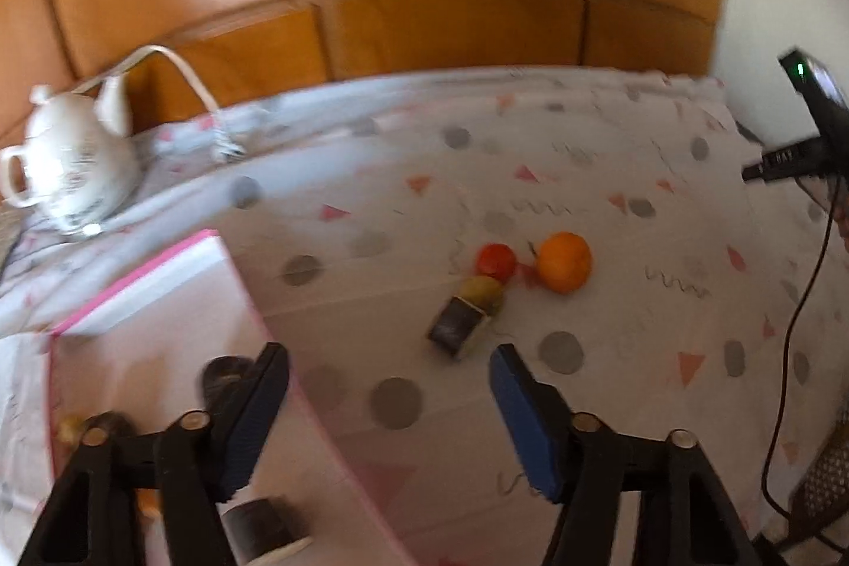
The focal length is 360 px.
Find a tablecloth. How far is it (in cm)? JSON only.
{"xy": [598, 195], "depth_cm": 29.7}
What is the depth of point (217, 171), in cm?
31.9
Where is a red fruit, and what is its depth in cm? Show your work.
Pixel: (495, 260)
Opposite edges: (477, 254), (516, 269)
Size in pixels = √((516 - 477)² + (269 - 254)²) = 42 px
Physical size ≈ 2.8 cm
Distance = focal length × physical size / size in pixels = 360 × 2.8 / 42 = 24.0 cm
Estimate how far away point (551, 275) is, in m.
0.217
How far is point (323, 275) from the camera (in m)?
0.255
